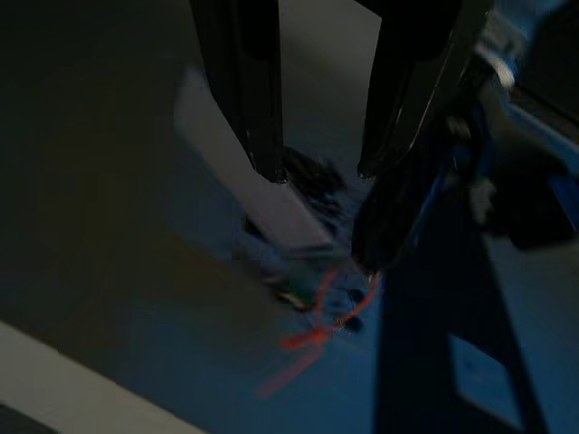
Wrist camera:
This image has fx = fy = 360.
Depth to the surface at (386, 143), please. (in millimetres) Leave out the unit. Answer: 85
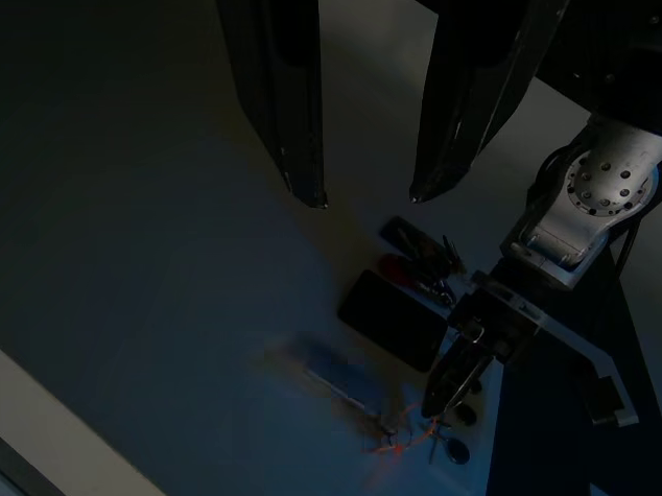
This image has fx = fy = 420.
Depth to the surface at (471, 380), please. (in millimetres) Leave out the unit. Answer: 315
